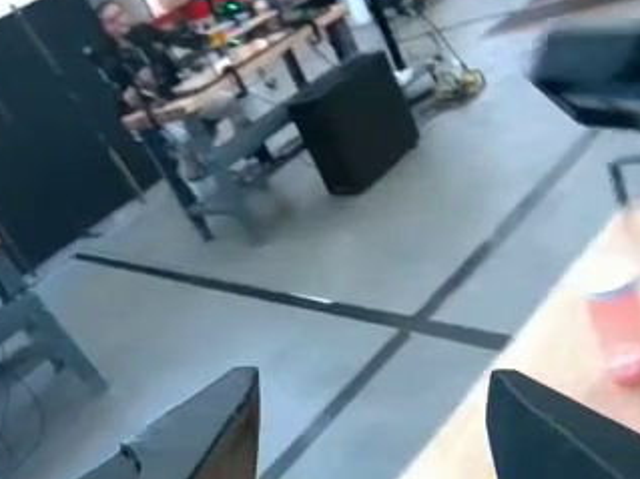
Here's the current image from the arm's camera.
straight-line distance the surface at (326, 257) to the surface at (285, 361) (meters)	0.75
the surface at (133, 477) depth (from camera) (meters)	0.07
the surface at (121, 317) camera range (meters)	3.55
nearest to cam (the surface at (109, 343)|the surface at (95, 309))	surface at (109, 343)
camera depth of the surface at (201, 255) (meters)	3.80
